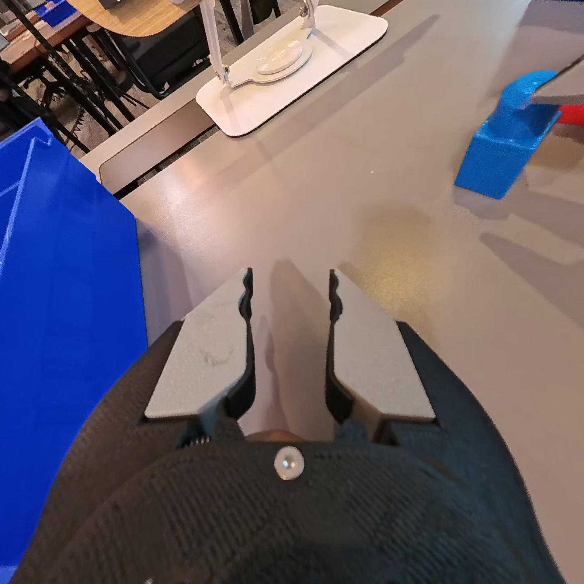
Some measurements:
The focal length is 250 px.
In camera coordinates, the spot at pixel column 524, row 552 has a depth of 4 cm.
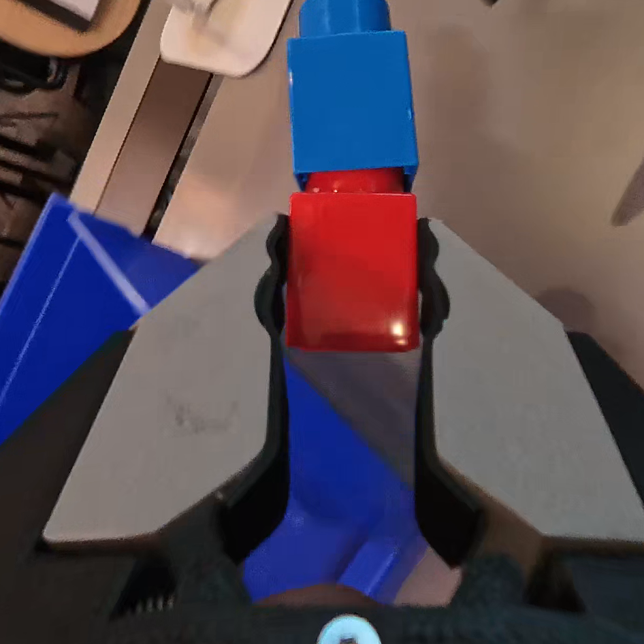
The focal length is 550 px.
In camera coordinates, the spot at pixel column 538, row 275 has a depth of 25 cm.
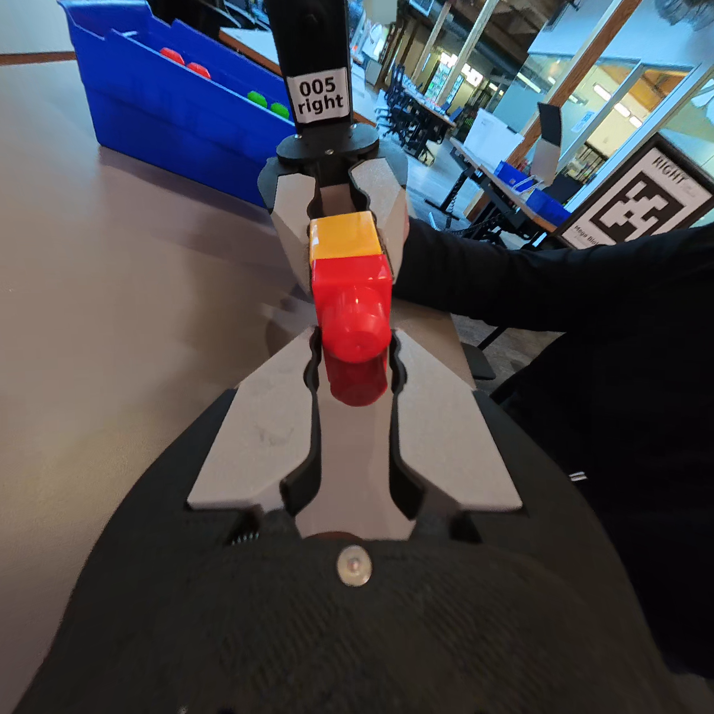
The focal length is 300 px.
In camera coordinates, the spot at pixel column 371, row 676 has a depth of 4 cm.
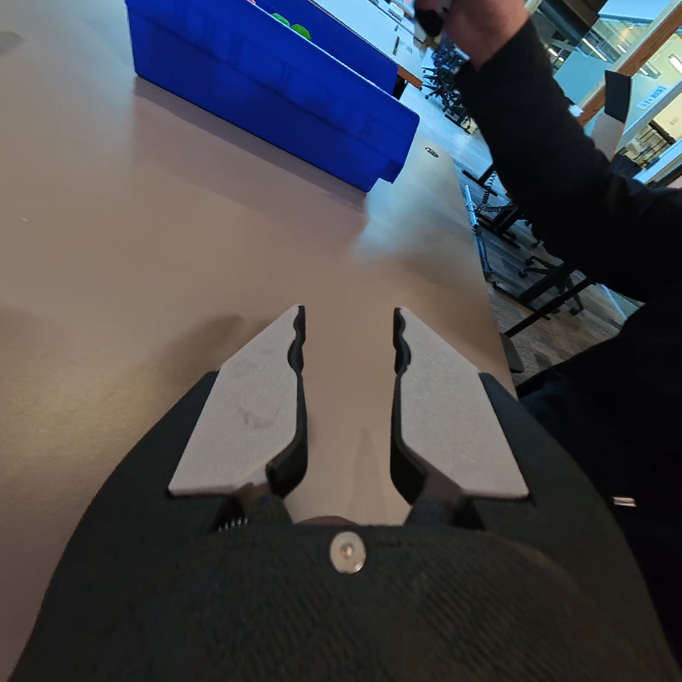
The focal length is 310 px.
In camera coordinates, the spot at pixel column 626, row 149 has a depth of 424 cm.
